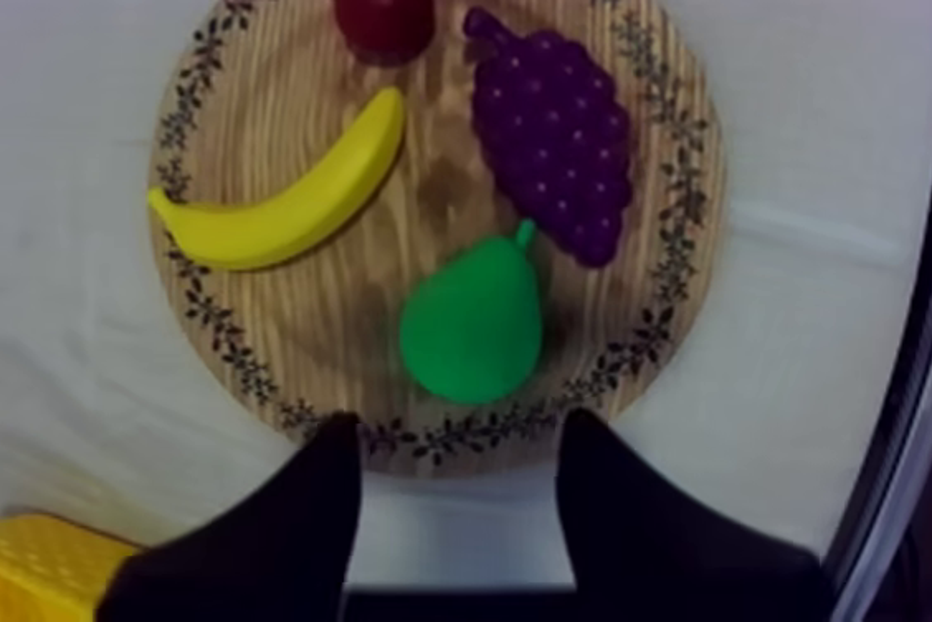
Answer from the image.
**I'm curious how wide the pear is.
A: 26 mm
B: 112 mm
C: 42 mm
D: 69 mm**
D

**Compute the depth of the pear in camera coordinates.
A: 304 mm
B: 170 mm**
A

**Tell me the distance from the viewpoint to the banana.
A: 165 mm
B: 85 mm
C: 322 mm**
C

